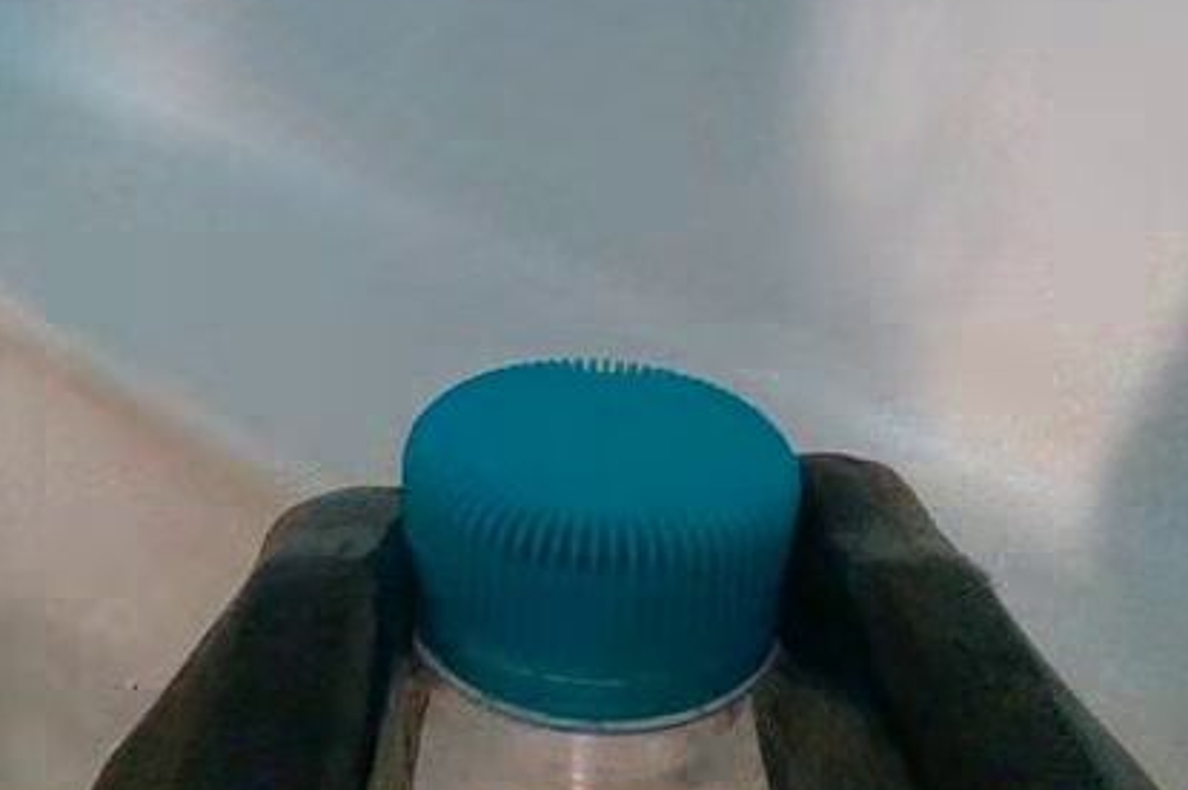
60mm: is the blue cap at (596, 510) wider than that?
[A] No [B] Yes
A
